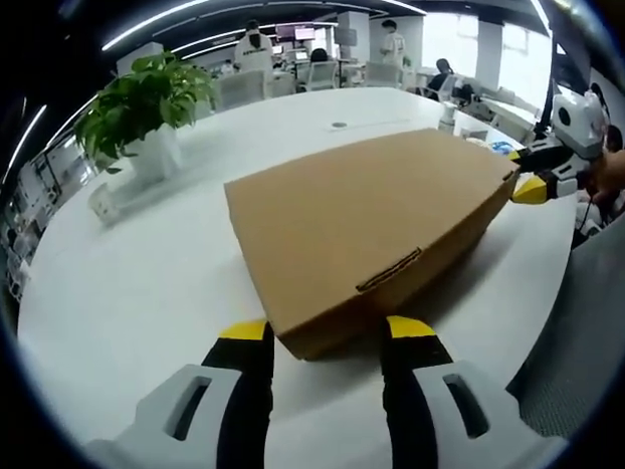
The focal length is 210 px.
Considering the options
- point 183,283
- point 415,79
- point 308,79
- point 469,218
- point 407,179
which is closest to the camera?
point 469,218

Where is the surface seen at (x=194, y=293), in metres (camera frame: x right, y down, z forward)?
(-0.137, 0.069, 0.213)

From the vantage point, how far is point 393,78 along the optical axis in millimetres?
2115

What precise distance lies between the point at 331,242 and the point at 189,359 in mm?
187

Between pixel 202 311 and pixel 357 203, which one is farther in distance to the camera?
pixel 202 311

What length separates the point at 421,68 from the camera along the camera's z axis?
3141 millimetres

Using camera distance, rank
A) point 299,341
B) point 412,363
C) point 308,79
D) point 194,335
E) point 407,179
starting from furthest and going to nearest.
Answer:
1. point 308,79
2. point 194,335
3. point 407,179
4. point 299,341
5. point 412,363

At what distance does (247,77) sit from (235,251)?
5.820ft

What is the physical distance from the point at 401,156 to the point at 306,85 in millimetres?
2762

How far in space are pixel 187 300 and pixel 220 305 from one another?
4.7 cm

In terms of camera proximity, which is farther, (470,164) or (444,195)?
(470,164)

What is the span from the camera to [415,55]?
3.203 metres

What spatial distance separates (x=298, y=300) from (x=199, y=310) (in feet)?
0.543

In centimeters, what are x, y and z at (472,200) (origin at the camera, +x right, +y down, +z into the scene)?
(12.1, -2.5, 12.6)

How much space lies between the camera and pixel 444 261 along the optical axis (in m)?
0.132

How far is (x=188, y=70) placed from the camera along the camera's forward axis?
1.104 feet

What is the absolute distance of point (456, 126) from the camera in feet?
1.727

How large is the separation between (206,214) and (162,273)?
11.8cm

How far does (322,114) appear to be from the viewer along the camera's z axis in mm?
590

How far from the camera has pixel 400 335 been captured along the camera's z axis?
8.2 cm

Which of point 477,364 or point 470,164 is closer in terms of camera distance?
point 477,364

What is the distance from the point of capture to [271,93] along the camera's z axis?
2.417 meters

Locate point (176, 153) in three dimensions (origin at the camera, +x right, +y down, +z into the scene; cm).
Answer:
(-34.7, -20.0, 42.9)
